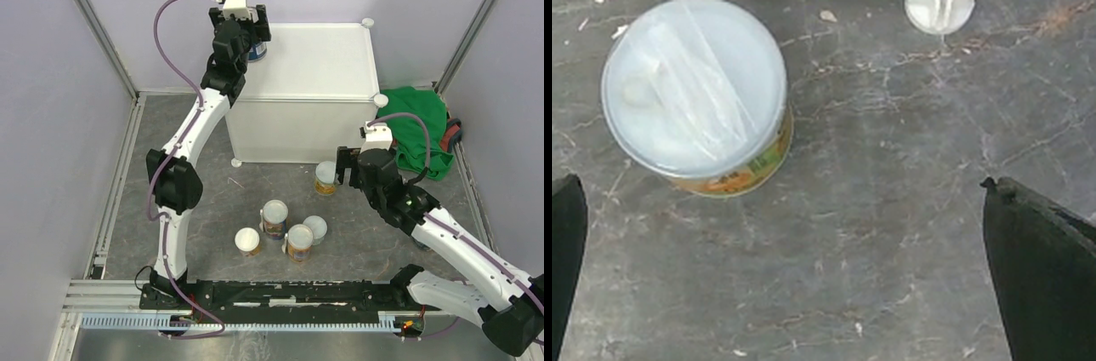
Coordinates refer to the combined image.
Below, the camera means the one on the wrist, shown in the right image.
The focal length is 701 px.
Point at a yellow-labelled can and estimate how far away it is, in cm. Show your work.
Position in the image: (696, 93)
Opposite edges: (601, 91), (787, 91)
Size in the image = 787 − 601 = 186 px
Real size ≈ 7.6 cm
Depth = focal length × real size ÷ size in the image = 701 × 7.6 ÷ 186 = 28.6 cm
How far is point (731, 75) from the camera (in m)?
0.28
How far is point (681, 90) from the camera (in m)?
0.28
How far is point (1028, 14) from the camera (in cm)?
36.7
